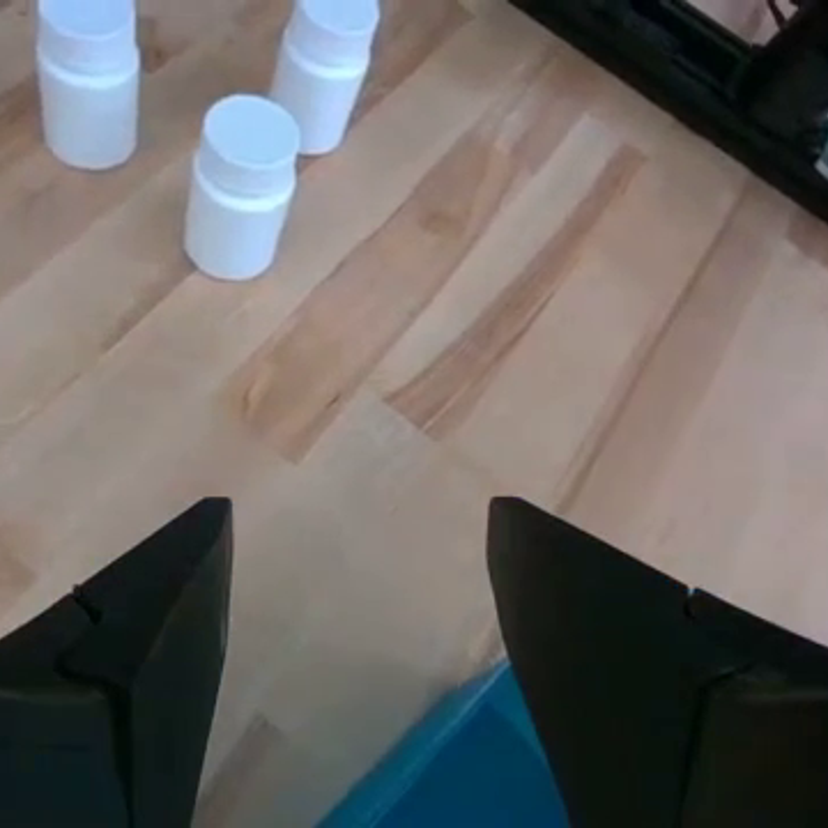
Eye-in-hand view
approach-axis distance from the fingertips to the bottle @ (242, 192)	0.194 m
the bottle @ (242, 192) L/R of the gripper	left
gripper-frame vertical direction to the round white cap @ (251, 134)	up
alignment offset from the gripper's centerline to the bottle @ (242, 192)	0.034 m left, then 0.034 m up
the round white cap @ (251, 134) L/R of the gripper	left
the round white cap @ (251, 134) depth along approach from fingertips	0.195 m
